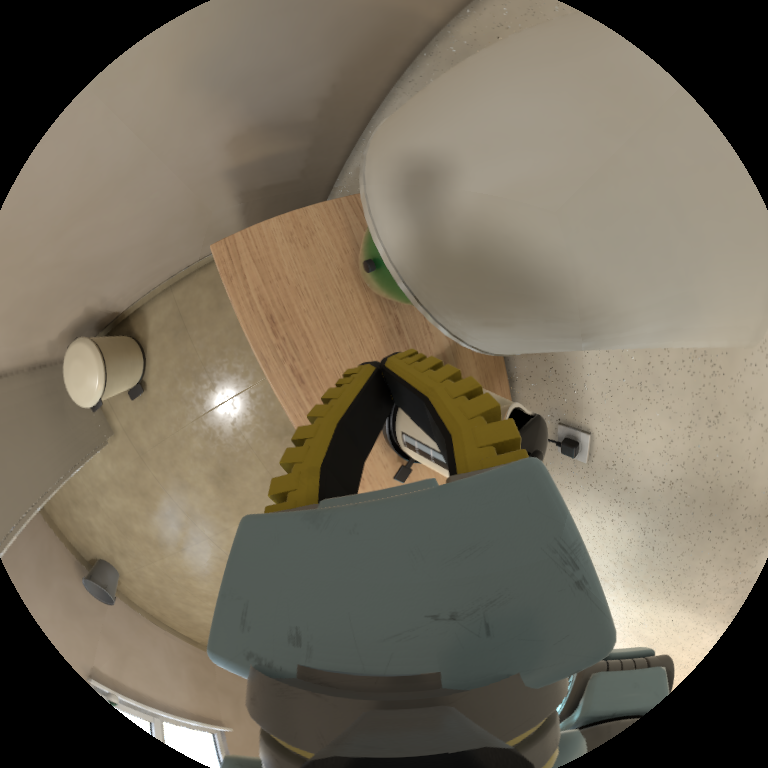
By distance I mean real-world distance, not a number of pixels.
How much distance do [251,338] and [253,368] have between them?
2.673 ft

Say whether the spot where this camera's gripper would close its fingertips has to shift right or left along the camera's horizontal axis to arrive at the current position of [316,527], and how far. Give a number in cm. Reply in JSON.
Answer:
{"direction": "left", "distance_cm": 1.7}

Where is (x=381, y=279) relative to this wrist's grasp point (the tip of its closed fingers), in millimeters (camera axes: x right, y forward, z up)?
(-5, 145, 123)

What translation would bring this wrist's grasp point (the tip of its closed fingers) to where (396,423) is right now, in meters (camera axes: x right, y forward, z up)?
(0.017, 0.254, -0.063)

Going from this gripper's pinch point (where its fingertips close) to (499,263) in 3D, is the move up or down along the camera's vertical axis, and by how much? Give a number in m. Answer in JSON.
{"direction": "up", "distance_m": 0.053}

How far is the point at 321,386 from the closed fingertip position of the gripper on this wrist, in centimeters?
24.8

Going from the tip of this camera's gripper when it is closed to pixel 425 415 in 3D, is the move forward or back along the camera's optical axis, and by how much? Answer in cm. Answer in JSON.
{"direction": "back", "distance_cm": 3.9}

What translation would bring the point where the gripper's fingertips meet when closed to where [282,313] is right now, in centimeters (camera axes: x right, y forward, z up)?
(-14.4, 18.7, 9.7)

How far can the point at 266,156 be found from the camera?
41.1cm

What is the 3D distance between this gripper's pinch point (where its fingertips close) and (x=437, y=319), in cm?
6.0

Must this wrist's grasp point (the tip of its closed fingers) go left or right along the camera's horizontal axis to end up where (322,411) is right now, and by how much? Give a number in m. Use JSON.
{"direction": "left", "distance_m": 0.029}

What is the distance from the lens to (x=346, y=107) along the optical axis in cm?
32.9

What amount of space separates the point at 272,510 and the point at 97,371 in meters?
0.993

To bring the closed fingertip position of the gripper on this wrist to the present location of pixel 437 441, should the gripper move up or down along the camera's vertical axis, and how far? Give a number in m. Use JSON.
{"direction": "down", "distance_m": 0.024}

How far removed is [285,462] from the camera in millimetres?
87

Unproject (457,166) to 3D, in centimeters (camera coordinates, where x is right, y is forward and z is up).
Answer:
(3.1, 7.7, 9.2)

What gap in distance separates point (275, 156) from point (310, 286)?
49.6cm

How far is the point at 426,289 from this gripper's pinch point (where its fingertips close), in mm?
61

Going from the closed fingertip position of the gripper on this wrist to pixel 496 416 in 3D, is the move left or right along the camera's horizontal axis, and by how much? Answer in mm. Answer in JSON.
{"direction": "right", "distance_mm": 35}

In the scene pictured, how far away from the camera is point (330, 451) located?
88 millimetres
